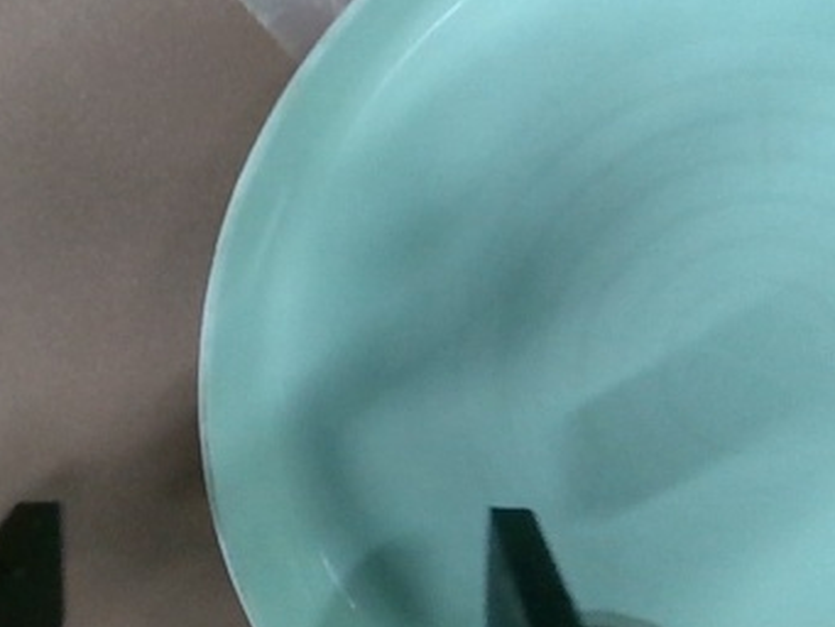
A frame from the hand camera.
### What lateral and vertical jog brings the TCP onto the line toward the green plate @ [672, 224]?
Right 64mm / up 57mm.

